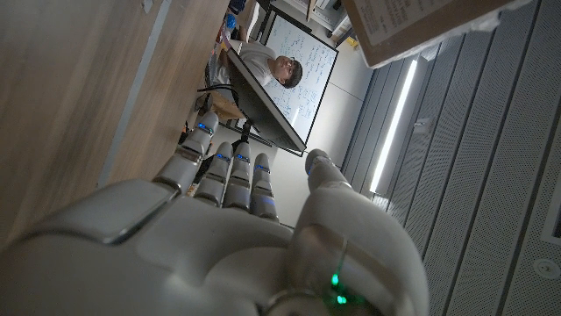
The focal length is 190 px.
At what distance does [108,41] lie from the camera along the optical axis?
166mm

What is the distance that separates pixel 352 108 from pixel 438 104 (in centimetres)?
99.5

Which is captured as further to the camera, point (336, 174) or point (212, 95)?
point (212, 95)

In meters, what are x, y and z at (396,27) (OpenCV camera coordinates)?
(0.084, -0.088, 0.137)

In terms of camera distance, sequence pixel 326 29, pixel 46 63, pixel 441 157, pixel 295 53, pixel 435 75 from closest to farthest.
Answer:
pixel 46 63, pixel 441 157, pixel 435 75, pixel 295 53, pixel 326 29

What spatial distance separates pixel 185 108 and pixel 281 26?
1999mm

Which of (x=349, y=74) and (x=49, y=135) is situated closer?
(x=49, y=135)

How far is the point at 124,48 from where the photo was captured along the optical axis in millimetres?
188

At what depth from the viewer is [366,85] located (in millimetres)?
2518

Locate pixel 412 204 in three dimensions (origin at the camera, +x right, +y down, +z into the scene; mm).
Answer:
(1055, 303, 1510)

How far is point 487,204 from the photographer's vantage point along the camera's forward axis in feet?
3.641

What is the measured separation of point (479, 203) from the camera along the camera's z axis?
115.0 centimetres

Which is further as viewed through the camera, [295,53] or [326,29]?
[326,29]

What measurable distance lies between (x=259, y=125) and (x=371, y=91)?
2143 mm

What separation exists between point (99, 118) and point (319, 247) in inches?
9.30

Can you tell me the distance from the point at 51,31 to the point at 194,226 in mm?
159

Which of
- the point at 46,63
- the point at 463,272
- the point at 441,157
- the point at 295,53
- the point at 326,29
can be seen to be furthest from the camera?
the point at 326,29

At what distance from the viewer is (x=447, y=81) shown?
5.144ft

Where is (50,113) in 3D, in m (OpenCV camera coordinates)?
(-0.161, -0.032, 0.139)

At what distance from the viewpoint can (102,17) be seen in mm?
152

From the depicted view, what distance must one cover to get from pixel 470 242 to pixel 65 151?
1676 mm

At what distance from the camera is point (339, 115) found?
2.458 metres

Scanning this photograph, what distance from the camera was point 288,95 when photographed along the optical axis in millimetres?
2075
